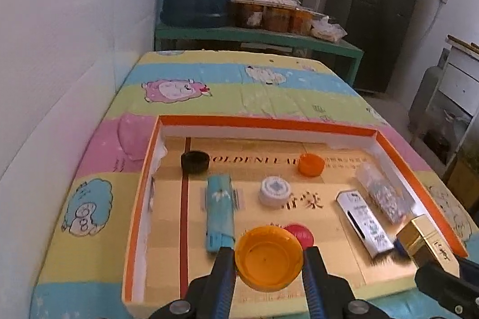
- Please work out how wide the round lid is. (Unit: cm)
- Probably around 3 cm.
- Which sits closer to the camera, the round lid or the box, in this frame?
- The box, I think.
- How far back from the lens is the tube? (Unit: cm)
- Looks like 23 cm.
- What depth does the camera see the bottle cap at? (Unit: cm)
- The camera is 12 cm from the bottle cap.
